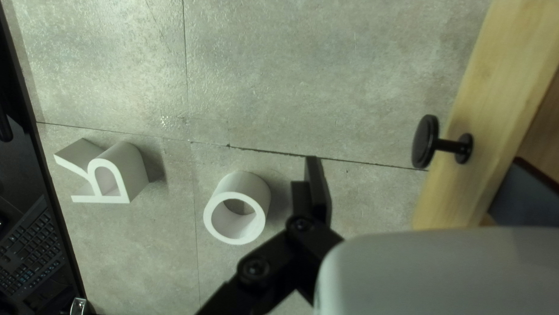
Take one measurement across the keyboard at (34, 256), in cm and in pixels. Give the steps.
True span ~ 12.5 cm
Edges: (9, 232), (52, 273)
Span in pixels = sqrt((52 - 9)**2 + (273 - 232)**2) = 59 px
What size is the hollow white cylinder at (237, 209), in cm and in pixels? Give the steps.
True span ~ 7.6 cm
Edges: (222, 241), (255, 175)
Span in pixels = sqrt((255 - 222)**2 + (241 - 175)**2) = 74 px
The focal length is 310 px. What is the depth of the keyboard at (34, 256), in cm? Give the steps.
Distance = focal length * true span / span in pixels = 310 * 12.5 / 59 = 65.7 cm
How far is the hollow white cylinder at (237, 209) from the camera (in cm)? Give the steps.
Distance = focal length * true span / span in pixels = 310 * 7.6 / 74 = 31.8 cm
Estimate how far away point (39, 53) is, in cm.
29.7
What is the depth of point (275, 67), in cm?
27.7
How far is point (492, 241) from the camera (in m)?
0.078
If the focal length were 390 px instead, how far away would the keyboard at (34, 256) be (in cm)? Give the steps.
Distance = focal length * true span / span in pixels = 390 * 12.5 / 59 = 82.6 cm
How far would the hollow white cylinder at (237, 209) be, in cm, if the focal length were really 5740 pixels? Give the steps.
Distance = focal length * true span / span in pixels = 5740 * 7.6 / 74 = 589.5 cm
